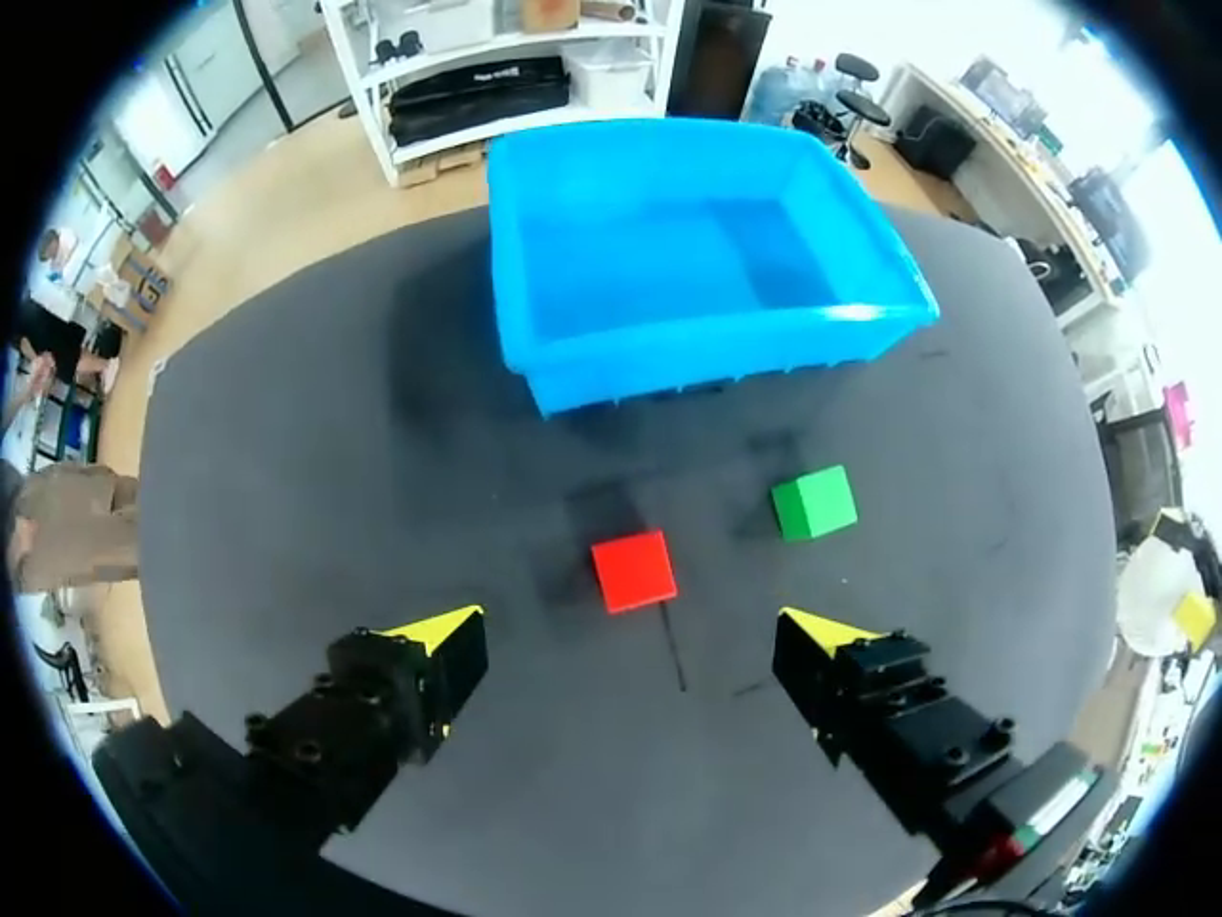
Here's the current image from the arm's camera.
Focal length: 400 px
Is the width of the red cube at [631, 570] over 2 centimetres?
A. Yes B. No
A

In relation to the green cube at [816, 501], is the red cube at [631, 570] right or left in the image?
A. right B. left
B

